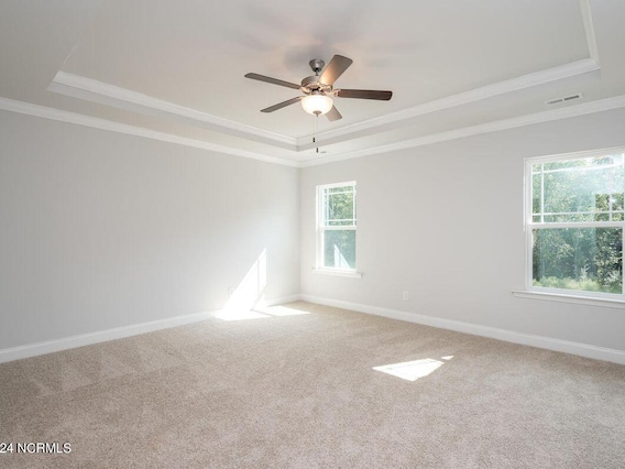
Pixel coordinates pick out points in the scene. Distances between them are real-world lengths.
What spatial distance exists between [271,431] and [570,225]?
11.5 ft

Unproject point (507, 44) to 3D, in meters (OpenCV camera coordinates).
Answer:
(1.52, -1.47, 2.76)

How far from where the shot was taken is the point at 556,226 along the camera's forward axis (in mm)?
3772

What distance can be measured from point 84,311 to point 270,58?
334cm

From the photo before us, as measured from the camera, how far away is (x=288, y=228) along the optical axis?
6.36 m

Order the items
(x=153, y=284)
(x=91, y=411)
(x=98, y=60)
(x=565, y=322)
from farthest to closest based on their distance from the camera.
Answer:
(x=153, y=284)
(x=565, y=322)
(x=98, y=60)
(x=91, y=411)

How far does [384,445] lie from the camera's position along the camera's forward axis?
213 centimetres

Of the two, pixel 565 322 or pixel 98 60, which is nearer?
pixel 98 60

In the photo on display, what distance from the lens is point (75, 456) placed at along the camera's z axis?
2086mm

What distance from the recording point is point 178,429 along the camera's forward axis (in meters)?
2.33

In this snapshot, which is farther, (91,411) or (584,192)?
(584,192)

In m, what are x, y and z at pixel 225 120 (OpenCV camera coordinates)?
(-1.10, -1.44, 4.61)

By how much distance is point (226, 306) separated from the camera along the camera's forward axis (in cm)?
541

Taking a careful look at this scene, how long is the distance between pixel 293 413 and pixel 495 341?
2683mm

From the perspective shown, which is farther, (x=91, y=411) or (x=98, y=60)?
(x=98, y=60)

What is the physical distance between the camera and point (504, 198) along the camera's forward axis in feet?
13.4

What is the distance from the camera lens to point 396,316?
513 centimetres

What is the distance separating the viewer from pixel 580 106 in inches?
139

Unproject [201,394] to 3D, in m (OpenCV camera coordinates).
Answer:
(-0.85, 1.24, 2.82)

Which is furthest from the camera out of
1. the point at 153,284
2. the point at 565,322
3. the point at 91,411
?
the point at 153,284

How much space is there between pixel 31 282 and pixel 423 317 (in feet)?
14.8

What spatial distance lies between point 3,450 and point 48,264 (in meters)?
2.18

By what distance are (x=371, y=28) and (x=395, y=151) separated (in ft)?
8.78
